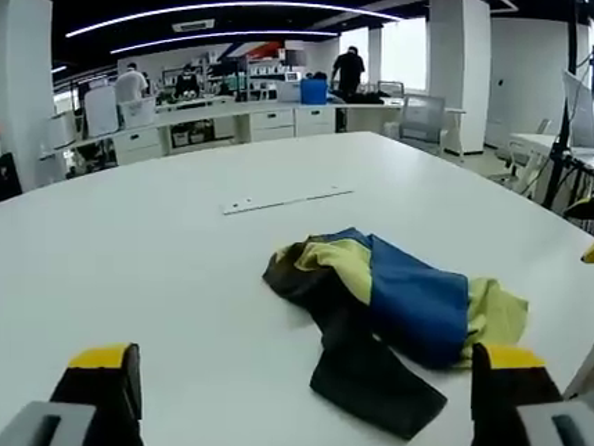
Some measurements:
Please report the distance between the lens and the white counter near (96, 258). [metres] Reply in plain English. Along the camera's viewing axis, the white counter near (96, 258) is 0.44 m out.
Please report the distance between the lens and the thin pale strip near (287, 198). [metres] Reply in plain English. Along the camera's viewing axis, the thin pale strip near (287, 198) is 0.63 m out.
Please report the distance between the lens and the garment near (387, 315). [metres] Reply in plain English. Along the camera's viewing axis, the garment near (387, 315) is 0.28 m out.
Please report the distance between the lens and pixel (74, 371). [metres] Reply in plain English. Along the camera's viewing axis, pixel (74, 371) is 0.07 m out.
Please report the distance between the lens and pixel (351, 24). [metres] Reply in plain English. Along the camera's viewing axis, pixel (351, 24) is 5.88 m out.
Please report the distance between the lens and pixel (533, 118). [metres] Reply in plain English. Along the camera's viewing axis, pixel (533, 118) is 3.31 m out.
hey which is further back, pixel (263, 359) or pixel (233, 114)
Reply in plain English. Looking at pixel (263, 359) and pixel (233, 114), the one further back is pixel (233, 114).
